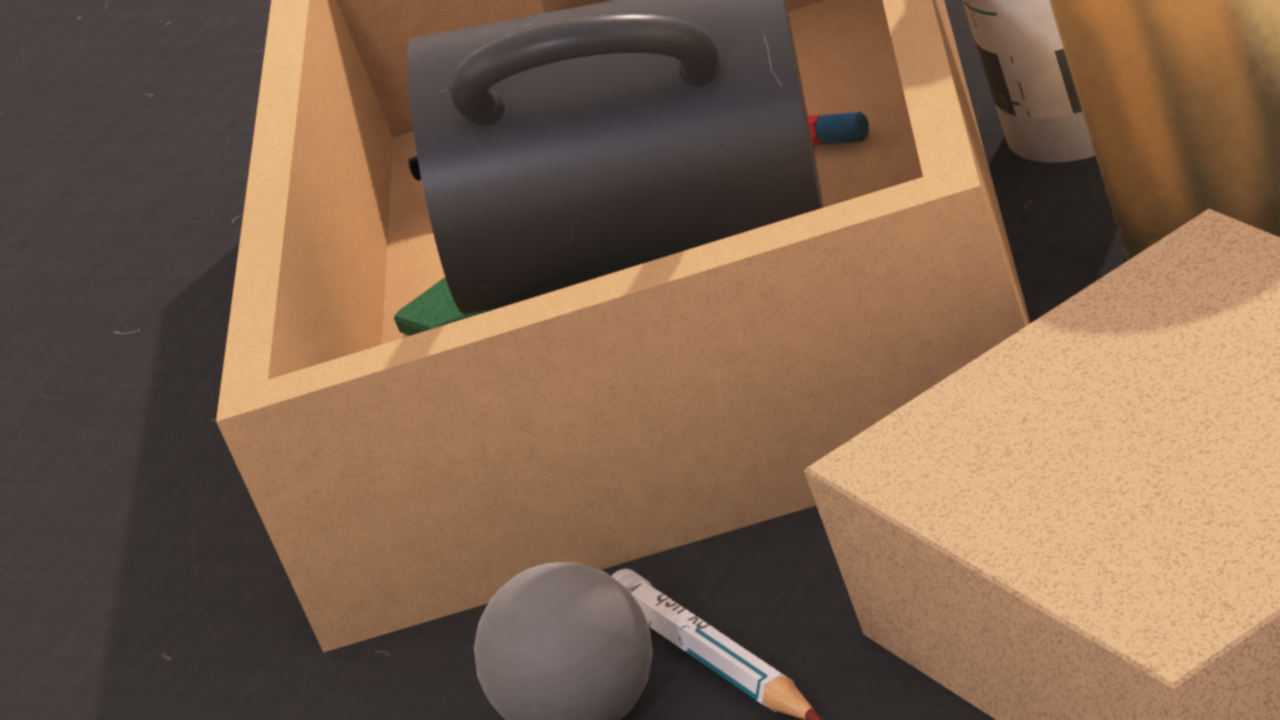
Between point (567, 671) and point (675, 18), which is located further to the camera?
point (675, 18)

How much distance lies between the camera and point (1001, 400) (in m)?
0.823

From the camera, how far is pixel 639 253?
92.9 cm

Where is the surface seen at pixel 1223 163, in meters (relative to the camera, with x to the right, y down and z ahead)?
(0.148, -0.050, 0.897)

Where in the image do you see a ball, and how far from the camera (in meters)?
(563, 646), 0.828 meters

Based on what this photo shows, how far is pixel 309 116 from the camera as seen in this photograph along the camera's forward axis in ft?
3.433

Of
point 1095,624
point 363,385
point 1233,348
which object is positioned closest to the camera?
point 1095,624

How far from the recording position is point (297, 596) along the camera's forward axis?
915 mm

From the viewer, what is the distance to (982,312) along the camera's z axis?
0.880 metres

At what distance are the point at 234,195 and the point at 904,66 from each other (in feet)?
1.063

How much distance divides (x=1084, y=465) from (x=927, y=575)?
0.043m

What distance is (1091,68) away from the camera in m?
0.902

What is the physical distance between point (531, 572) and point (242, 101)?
1.437ft

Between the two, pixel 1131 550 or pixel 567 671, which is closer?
pixel 1131 550

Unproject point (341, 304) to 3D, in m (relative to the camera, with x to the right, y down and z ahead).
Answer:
(-0.086, -0.016, 1.011)

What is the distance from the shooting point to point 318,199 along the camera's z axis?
102.4 centimetres

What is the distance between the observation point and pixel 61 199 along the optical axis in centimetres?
122.2

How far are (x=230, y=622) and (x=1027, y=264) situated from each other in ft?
0.784
